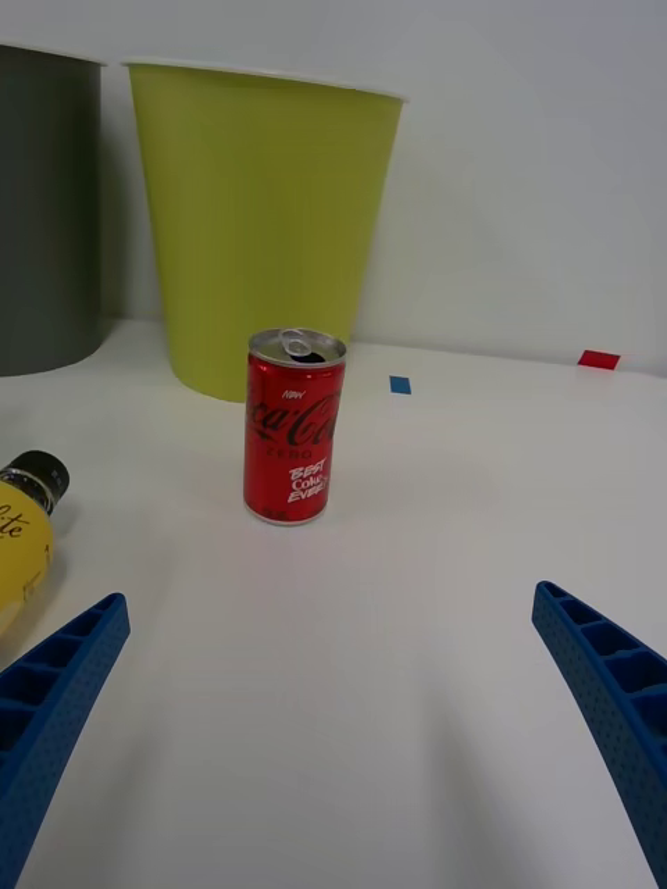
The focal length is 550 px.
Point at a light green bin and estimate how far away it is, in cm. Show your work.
Position in the image: (263, 224)
Edges: (227, 401), (266, 78)
Span in pixels = sqrt((266 - 227)**2 + (401 - 78)**2) = 325 px
Physical span ~ 22.6 cm
Distance from the camera = focal length * physical span / span in pixels = 550 * 22.6 / 325 = 38.2 cm
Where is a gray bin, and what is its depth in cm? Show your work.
Position in the image: (46, 210)
Edges: (54, 54), (54, 368)
Span in pixels = 368 - 54 = 314 px
Physical span ~ 22.5 cm
Distance from the camera = focal length * physical span / span in pixels = 550 * 22.5 / 314 = 39.4 cm
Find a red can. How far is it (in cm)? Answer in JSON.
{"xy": [292, 427], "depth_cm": 28.5}
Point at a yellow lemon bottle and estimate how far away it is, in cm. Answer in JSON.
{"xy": [21, 535], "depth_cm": 22.5}
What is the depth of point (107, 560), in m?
0.283
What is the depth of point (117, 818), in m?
0.183
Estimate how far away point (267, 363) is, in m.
0.271
